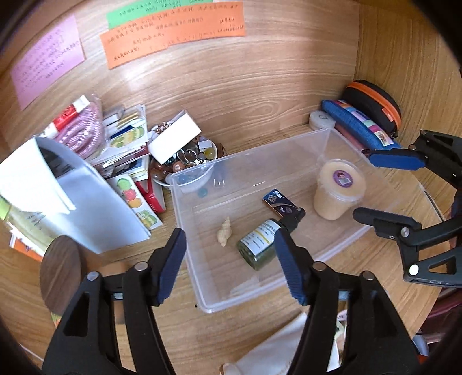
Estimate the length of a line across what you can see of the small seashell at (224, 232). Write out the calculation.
True size ≈ 3.1 cm
Endpoints: (218, 243), (230, 222)
Size in the image = √((230 − 218)² + (243 − 222)²) = 24 px
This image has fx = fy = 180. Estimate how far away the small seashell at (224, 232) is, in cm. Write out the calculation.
Depth = focal length × true size ÷ size in the image = 180 × 3.1 ÷ 24 = 23.2 cm
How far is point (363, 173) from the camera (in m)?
0.20
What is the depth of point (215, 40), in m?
0.20
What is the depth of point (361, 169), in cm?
20.5
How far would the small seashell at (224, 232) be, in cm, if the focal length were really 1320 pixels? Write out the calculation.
Depth = focal length × true size ÷ size in the image = 1320 × 3.1 ÷ 24 = 170.5 cm
